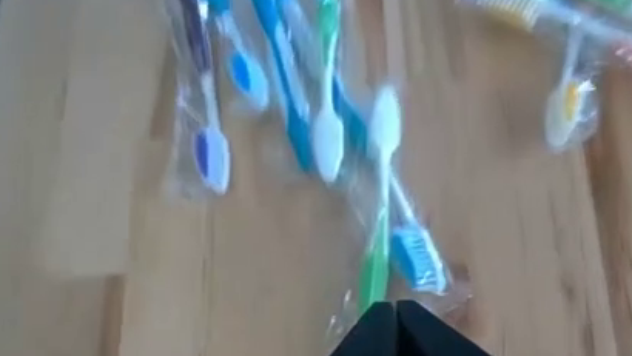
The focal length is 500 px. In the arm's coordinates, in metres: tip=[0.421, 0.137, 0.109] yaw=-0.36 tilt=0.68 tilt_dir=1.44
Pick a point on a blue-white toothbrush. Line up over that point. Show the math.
Blue-white toothbrush: at (248, 79)
Spot straight below the gripper: (424, 352)
Error right in the image ≈ -0.079 m
Error up in the image ≈ 0.130 m
Image right, in the arm's axes = (cos(yaw), sin(yaw)) = (cos(-0.36), sin(-0.36)) = (0.936, -0.352)
Image up, in the arm's axes = (-sin(yaw), cos(yaw)) = (0.352, 0.936)
Move = error right × image right + error up × image up = -0.079 × (0.936, -0.352) + 0.130 × (0.352, 0.936) = (-0.028, 0.149) m
Goal = tip + move = (0.421, 0.137) + (-0.028, 0.149) = (0.393, 0.286) m
Length of the move = √((-0.028)² + 0.149²) = 0.152 m
Already lined up (within 0.02 m)? 0.152 ≥ 0.02, so no
